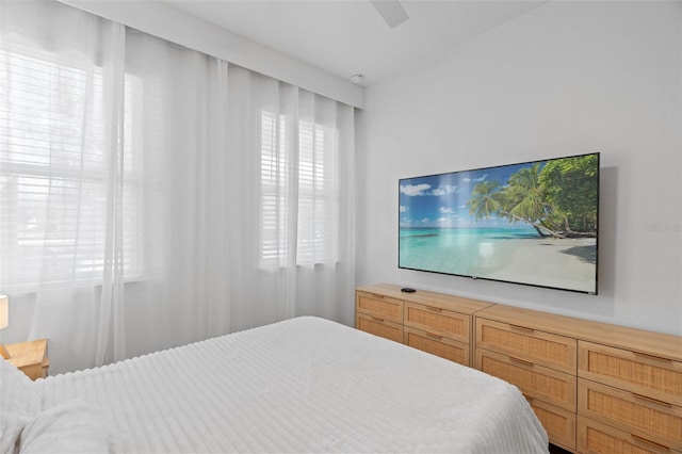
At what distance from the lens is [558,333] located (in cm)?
183

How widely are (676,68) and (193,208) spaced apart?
126 inches

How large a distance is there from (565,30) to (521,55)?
29cm

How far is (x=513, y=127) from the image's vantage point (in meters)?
2.45

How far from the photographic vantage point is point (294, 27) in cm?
252

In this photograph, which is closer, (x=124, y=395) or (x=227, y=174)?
(x=124, y=395)

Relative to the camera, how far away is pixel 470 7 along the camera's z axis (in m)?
2.30

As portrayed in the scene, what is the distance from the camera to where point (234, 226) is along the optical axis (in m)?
2.70

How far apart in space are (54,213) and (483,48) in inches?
130

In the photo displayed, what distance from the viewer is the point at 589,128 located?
2.08 metres

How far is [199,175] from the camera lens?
8.25ft

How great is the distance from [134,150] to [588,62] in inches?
123

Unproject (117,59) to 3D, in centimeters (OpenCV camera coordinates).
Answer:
(-148, -111, 211)

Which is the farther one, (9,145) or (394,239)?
(394,239)

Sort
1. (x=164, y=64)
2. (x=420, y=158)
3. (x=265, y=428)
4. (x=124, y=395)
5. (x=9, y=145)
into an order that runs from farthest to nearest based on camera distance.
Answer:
(x=420, y=158), (x=164, y=64), (x=9, y=145), (x=124, y=395), (x=265, y=428)

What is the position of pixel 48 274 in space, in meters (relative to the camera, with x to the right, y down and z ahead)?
(-1.77, 0.29, 1.93)

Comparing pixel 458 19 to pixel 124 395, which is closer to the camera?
pixel 124 395

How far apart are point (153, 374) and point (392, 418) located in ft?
3.43

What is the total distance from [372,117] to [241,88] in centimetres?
145

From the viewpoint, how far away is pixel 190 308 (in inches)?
97.0

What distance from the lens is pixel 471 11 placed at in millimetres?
2334

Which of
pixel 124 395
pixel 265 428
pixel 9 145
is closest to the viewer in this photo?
pixel 265 428

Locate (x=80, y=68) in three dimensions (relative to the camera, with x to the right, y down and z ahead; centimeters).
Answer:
(-165, -100, 202)
